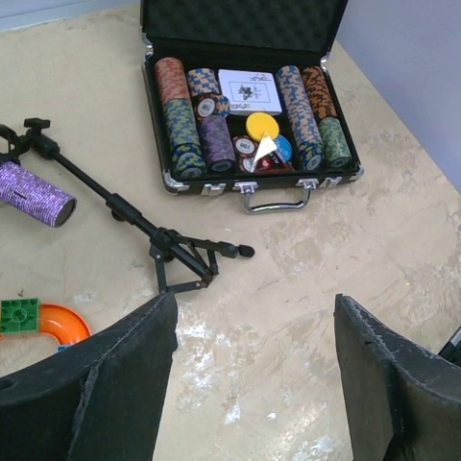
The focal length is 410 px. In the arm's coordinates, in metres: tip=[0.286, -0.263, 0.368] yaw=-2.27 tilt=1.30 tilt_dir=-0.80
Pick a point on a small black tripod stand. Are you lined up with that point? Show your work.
Small black tripod stand: pixel (173, 247)
Where the gripper would land if lowered straight down: (149, 386)
Error right in the picture ≈ 0.003 m
Error up in the picture ≈ 0.144 m
Picture right, in the arm's axes = (cos(yaw), sin(yaw)) = (cos(-2.27), sin(-2.27)) = (-0.644, -0.765)
Picture up, in the arm's axes = (-sin(yaw), cos(yaw)) = (0.765, -0.644)
Move = error right · picture right + error up · picture up = 0.003 · (-0.644, -0.765) + 0.144 · (0.765, -0.644) = (0.108, -0.095) m
Target = tip + move = (0.286, -0.263) + (0.108, -0.095) = (0.394, -0.358) m
Distance to move = √(0.108² + (-0.095)²) = 0.144 m
Lined up (within 0.02 m)? 0.144 ≥ 0.02, so no
